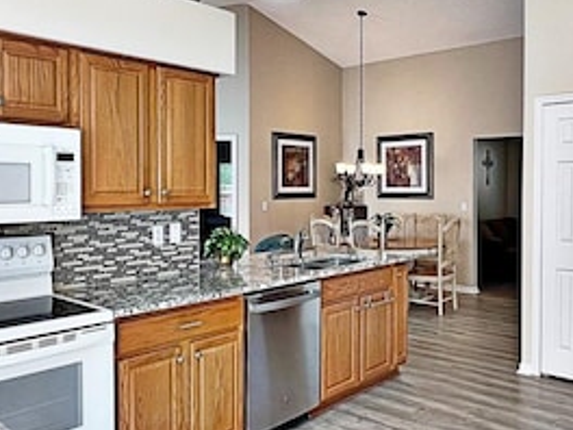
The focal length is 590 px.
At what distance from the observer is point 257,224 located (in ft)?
26.8

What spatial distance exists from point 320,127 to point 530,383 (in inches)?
219

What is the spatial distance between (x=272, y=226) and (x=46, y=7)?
593 cm

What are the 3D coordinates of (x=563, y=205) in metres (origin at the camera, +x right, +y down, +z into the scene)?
(2.03, -0.08, 4.26)

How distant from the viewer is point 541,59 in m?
4.27

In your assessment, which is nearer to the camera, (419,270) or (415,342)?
(415,342)

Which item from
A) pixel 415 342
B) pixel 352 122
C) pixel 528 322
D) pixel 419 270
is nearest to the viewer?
pixel 528 322

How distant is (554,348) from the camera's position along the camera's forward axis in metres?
4.34

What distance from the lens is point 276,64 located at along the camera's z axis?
8.34m

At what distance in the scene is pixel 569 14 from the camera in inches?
162

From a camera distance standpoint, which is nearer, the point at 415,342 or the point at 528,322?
the point at 528,322

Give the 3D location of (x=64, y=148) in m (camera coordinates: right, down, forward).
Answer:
(-0.99, -0.30, 2.64)

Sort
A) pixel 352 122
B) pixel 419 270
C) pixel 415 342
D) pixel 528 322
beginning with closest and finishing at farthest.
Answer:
pixel 528 322 < pixel 415 342 < pixel 419 270 < pixel 352 122

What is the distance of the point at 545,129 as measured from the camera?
4.30m

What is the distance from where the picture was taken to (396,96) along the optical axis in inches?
342

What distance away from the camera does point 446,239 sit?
25.4 feet

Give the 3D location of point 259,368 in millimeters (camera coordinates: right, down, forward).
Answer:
(-140, 818, 3206)

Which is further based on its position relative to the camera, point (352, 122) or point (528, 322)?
point (352, 122)

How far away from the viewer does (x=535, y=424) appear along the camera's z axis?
3.55 metres

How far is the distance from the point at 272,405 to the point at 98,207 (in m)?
1.44

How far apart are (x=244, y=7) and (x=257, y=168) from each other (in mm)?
2161

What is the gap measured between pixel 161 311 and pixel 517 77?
6.22 meters

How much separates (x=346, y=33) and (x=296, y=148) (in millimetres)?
1796
